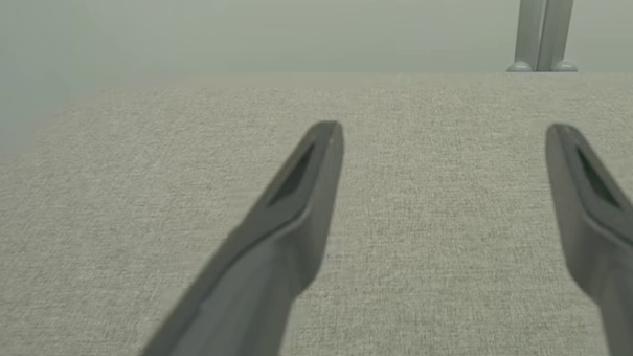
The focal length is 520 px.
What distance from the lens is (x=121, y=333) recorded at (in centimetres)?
25.4

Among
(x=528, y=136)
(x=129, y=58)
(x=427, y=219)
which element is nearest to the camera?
(x=427, y=219)

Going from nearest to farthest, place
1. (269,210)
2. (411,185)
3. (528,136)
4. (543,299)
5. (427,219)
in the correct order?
(269,210) < (543,299) < (427,219) < (411,185) < (528,136)

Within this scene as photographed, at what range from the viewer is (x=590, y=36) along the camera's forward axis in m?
0.665

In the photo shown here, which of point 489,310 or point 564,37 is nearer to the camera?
point 489,310

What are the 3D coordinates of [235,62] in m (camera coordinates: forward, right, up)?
(0.780, -0.117, 0.173)

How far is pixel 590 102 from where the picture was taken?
0.354m

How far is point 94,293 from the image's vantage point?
27.5 cm

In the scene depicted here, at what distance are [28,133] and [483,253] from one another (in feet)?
1.187

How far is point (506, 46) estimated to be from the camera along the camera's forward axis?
69.7cm

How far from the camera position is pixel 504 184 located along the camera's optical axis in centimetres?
28.8

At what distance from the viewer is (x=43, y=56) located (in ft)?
2.708

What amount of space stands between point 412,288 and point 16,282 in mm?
199

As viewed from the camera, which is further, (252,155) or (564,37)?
(564,37)

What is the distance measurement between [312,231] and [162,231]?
230 mm

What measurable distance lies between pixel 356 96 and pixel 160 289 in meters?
0.201

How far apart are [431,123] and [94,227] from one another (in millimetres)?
214

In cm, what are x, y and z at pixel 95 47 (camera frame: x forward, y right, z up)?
(80.3, -31.9, 19.4)

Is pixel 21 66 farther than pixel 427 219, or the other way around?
pixel 21 66

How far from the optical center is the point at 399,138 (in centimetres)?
34.0

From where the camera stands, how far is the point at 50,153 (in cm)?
39.6

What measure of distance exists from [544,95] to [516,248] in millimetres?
173

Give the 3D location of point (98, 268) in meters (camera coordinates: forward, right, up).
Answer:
(0.288, -0.106, -0.044)
